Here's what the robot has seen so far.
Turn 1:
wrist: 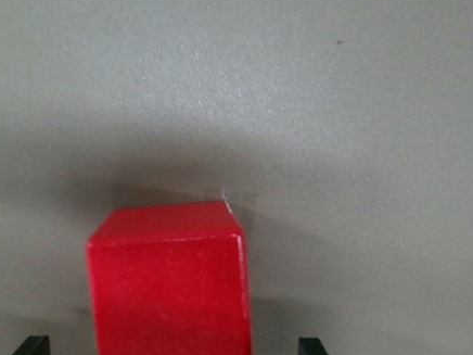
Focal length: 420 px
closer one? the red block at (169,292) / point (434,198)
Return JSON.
{"result": "red block at (169,292)"}

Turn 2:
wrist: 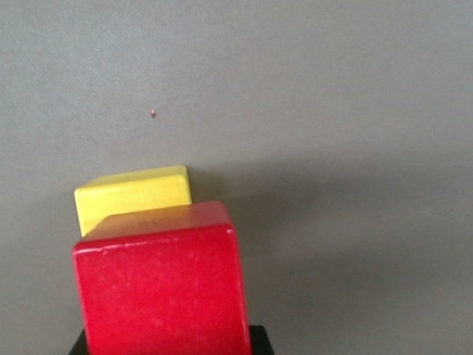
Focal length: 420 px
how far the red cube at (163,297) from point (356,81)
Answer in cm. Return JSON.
{"result_cm": 16.4}

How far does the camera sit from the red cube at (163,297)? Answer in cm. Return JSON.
{"result_cm": 13.2}

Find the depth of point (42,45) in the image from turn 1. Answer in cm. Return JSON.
{"result_cm": 16.1}

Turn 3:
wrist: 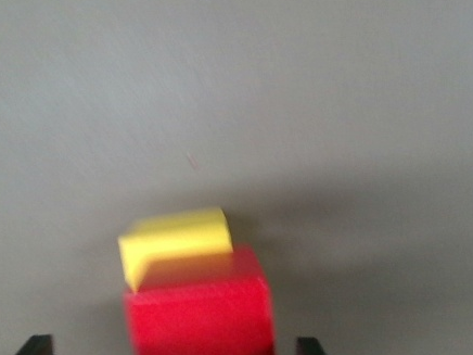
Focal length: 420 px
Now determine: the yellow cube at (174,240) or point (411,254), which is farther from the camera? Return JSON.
{"result": "point (411,254)"}

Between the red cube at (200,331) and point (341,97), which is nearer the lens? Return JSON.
{"result": "red cube at (200,331)"}

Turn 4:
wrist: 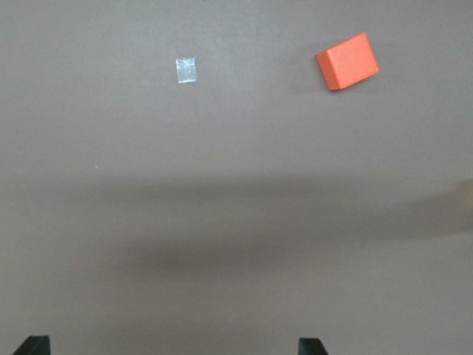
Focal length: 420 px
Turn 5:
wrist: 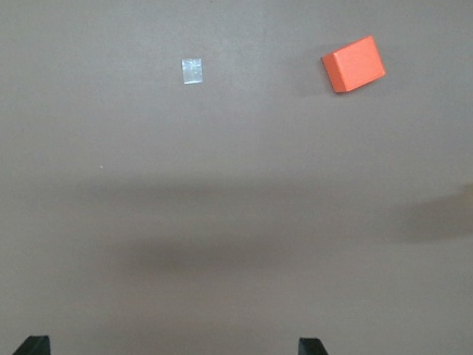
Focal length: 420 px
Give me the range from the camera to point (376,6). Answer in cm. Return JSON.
{"result_cm": 54.6}

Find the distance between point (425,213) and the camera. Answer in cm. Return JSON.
{"result_cm": 59.7}

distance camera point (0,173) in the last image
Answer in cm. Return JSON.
{"result_cm": 53.8}

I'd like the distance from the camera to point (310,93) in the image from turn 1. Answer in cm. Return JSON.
{"result_cm": 17.7}

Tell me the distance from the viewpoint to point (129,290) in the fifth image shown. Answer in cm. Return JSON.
{"result_cm": 58.0}

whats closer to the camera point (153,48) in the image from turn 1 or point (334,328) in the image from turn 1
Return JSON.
{"result": "point (153,48) in the image from turn 1"}

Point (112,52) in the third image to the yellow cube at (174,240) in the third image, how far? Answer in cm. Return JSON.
{"result_cm": 10.9}

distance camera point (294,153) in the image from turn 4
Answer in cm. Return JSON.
{"result_cm": 56.8}

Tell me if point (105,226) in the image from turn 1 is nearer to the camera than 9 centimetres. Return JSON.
{"result": false}

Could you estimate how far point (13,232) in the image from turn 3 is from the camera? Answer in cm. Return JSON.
{"result_cm": 23.2}

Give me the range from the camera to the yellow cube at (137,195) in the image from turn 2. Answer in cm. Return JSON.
{"result_cm": 19.6}

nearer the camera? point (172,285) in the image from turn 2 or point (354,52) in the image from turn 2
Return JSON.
{"result": "point (172,285) in the image from turn 2"}

